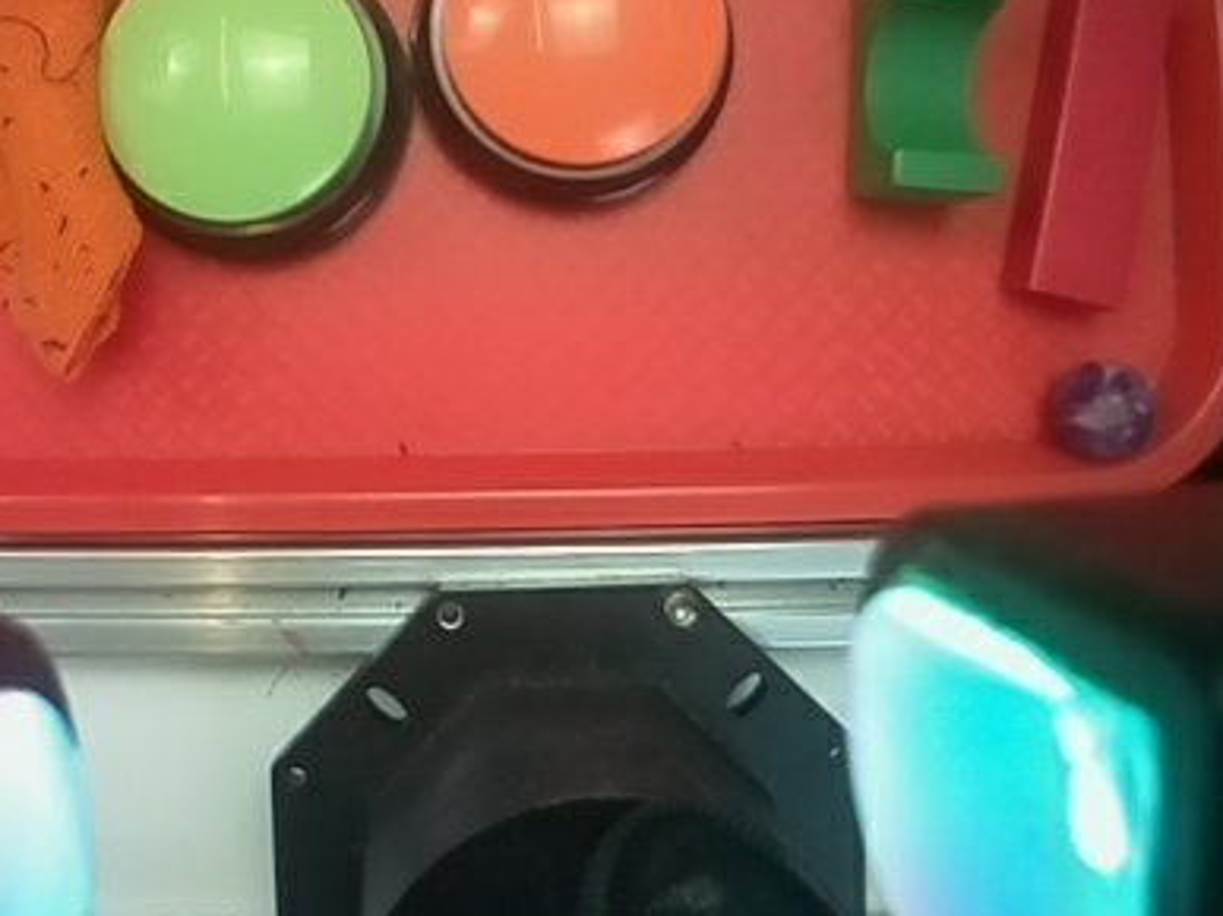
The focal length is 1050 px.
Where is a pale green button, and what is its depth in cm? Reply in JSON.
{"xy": [241, 90], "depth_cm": 25.7}
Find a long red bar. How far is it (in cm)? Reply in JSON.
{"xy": [1091, 134], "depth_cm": 28.0}
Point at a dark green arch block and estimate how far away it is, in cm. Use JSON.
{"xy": [927, 83], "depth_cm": 28.2}
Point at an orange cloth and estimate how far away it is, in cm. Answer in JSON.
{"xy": [17, 150], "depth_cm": 25.2}
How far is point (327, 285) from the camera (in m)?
0.291
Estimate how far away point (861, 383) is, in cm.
29.2
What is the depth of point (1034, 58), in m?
0.295
